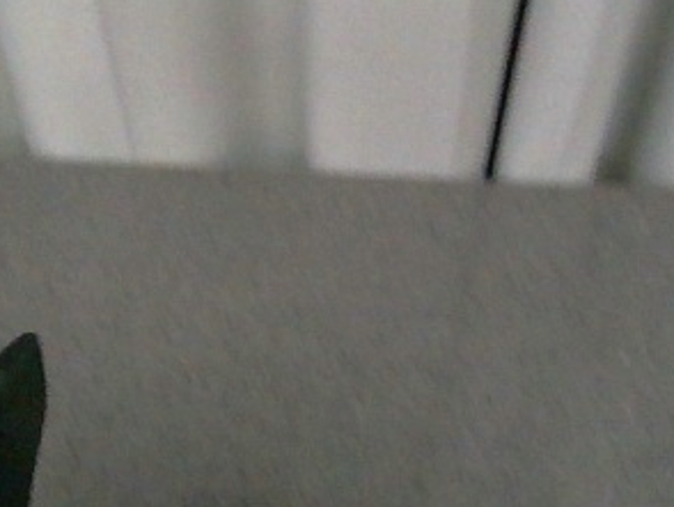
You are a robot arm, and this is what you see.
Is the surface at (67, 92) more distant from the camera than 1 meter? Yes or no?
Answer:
no
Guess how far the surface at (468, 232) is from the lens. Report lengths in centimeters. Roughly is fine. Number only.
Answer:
58
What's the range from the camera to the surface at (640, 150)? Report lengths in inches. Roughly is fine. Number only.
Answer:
25
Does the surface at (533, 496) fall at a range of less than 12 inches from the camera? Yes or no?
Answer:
no
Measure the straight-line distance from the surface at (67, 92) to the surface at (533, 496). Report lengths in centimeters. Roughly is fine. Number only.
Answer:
37
